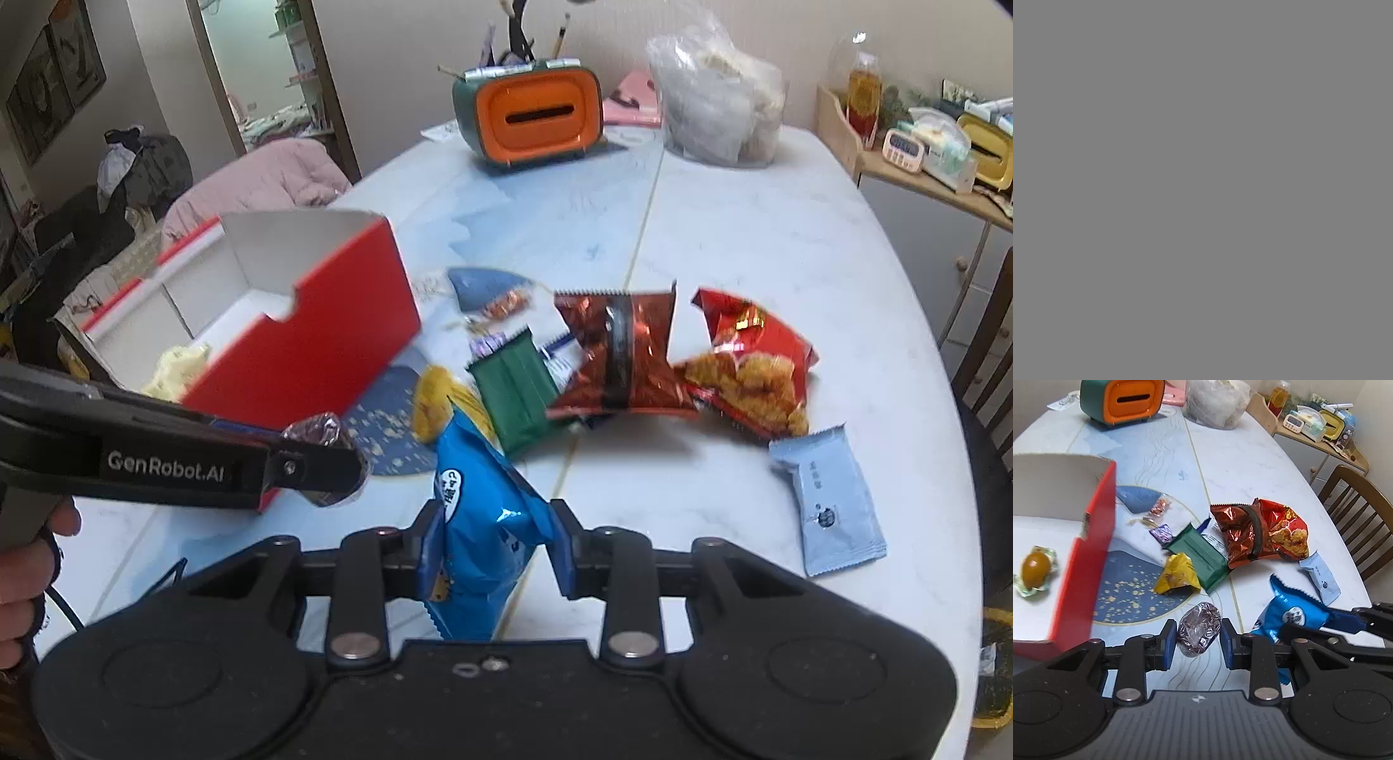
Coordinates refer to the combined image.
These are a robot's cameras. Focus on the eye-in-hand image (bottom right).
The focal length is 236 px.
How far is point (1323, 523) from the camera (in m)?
0.462
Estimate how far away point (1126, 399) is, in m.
0.444
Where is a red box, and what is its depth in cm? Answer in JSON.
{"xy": [1081, 579], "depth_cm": 18.0}
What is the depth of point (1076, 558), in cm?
16.3
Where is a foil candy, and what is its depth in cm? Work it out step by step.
Pixel: (1199, 630)
Endpoints: (1181, 650), (1215, 607)
Apparent size = √((1215 − 1181)² + (650 − 607)²) = 55 px
Real size ≈ 3.4 cm
Distance = focal length × real size / apparent size = 236 × 3.4 / 55 = 14.6 cm
